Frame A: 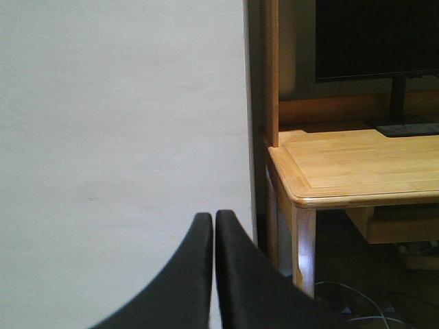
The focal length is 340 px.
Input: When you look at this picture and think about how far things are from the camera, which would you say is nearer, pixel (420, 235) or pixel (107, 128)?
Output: pixel (420, 235)
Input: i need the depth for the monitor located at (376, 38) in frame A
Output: 0.891 m
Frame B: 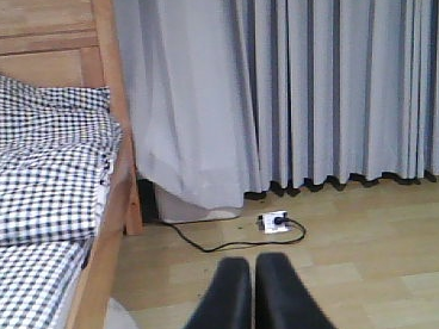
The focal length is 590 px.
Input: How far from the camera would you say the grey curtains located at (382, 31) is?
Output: 2.342 m
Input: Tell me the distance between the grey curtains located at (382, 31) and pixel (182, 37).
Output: 0.809 m
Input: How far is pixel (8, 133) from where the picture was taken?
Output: 1.841 m
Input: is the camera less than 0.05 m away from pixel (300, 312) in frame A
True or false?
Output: false
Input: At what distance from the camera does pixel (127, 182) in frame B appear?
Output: 2.007 m
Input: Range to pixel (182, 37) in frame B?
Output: 2.172 m
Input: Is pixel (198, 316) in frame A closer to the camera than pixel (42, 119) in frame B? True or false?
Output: true
